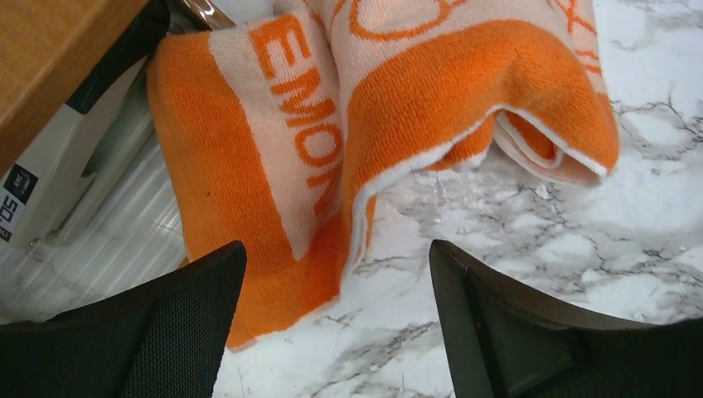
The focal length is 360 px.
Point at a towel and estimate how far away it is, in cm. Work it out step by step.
Location: (282, 169)
Edge pixels: (177, 200), (600, 68)
Span in the image = √((600 − 177)² + (200 − 68)²) = 443 px
Actual span ≈ 25.2 cm
Depth = focal length × actual span ÷ span in the image = 360 × 25.2 ÷ 443 = 20.5 cm
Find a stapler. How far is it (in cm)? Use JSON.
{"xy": [62, 177], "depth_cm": 18.1}
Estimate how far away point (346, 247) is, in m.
0.183
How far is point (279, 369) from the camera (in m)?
0.243
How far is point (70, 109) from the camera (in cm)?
16.6
